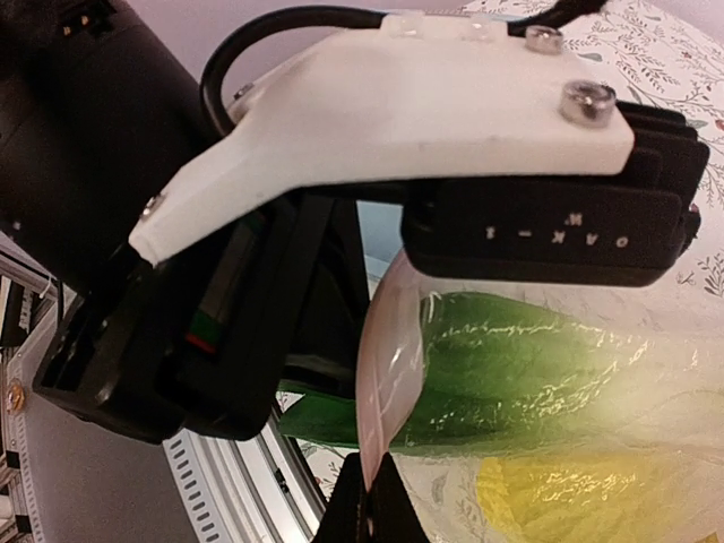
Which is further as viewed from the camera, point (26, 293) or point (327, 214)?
point (26, 293)

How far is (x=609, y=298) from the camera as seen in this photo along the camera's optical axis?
0.830 ft

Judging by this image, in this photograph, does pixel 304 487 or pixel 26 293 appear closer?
pixel 304 487

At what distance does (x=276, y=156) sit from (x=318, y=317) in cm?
4.5

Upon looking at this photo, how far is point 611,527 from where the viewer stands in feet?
0.582

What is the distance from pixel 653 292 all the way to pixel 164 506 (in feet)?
1.582

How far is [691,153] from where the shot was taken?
0.036m

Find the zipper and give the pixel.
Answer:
[390, 362]

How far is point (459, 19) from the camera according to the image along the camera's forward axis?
0.060m

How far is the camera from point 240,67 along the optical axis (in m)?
0.447

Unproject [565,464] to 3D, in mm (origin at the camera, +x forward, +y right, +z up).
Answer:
(204, 130, -126)

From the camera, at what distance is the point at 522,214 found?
0.048 m

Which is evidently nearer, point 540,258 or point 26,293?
point 540,258

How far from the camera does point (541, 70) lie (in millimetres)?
48

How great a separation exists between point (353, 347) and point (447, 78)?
7.3 centimetres

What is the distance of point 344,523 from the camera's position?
0.062 m

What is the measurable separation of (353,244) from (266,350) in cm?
4.7

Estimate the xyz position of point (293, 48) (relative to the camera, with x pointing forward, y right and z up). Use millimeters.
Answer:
(465, -96, 304)
